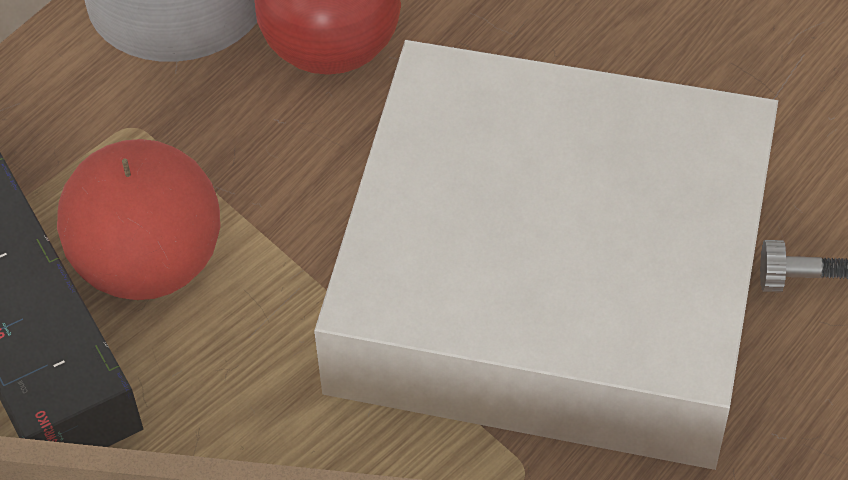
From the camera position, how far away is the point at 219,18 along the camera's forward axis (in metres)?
0.94

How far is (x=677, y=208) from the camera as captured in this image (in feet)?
2.72

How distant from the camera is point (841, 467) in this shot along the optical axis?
81.5 centimetres

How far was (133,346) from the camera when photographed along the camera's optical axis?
85.8 centimetres

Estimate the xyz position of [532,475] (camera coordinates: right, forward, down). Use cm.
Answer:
(4.7, 81.6, 10.3)

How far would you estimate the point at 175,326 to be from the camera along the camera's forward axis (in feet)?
2.83

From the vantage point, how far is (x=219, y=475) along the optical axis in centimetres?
73.4

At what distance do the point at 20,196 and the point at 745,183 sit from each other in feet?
1.08

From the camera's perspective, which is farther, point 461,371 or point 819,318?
point 819,318

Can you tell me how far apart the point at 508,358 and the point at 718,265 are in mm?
103

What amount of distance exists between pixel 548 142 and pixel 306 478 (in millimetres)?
209

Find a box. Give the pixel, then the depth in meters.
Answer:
(551,253), 0.816 meters

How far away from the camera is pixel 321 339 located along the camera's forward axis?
0.80 meters

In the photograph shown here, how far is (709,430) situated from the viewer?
0.79 metres

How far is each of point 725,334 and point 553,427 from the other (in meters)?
0.09

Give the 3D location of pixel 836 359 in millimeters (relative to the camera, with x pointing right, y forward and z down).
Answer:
(187, 846, 54)

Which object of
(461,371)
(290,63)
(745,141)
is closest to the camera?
(461,371)

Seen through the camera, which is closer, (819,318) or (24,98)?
(819,318)
